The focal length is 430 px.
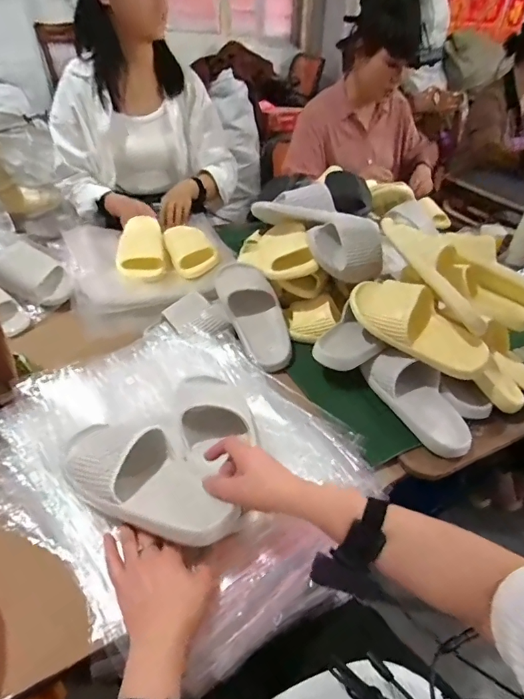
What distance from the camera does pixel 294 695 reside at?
479mm

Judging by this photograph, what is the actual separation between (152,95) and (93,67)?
151 mm

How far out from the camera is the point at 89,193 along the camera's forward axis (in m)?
1.303

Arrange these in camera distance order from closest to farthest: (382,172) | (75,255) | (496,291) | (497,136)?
(496,291), (75,255), (382,172), (497,136)

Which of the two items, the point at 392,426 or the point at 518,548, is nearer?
the point at 392,426

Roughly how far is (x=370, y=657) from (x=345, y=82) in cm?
175.0

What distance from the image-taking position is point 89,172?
52.10 inches

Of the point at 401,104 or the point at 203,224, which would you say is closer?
the point at 203,224

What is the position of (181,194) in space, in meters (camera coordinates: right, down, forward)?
(-0.227, -0.438, 1.315)

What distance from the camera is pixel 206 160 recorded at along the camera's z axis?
4.752 ft

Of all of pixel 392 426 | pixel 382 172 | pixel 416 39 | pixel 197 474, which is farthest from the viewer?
pixel 382 172

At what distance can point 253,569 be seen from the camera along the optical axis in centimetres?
47.3

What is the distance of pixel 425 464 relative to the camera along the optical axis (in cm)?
62.5

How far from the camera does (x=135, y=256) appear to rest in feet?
3.336

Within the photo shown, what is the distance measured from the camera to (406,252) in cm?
74.3

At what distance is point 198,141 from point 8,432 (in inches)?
43.87

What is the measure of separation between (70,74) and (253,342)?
0.928 m

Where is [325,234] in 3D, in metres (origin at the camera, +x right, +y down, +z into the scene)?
(0.125, -0.217, 0.847)

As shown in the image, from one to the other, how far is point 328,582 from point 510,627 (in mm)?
165

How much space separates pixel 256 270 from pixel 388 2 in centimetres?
106.3

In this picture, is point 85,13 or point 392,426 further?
point 85,13

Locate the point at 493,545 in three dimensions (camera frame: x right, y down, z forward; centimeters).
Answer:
(22.7, 19.3, 38.5)

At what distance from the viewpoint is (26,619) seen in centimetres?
45.7
